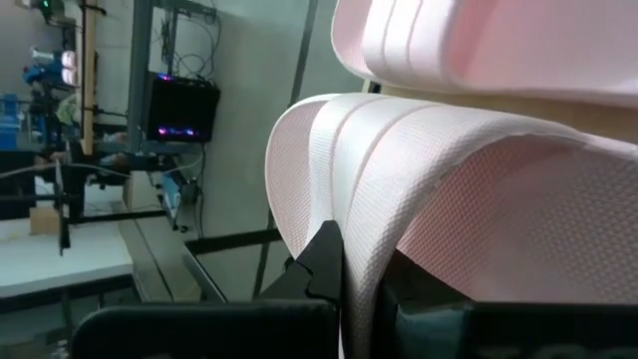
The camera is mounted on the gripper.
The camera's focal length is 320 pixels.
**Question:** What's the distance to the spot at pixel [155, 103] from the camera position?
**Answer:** Around 216.9 cm.

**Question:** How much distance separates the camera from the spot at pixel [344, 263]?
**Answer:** Around 7.9 cm.

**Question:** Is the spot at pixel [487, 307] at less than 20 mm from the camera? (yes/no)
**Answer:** no

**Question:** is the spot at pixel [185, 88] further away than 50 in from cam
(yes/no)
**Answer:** yes

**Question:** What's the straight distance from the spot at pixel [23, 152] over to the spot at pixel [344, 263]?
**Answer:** It's about 314.9 cm.

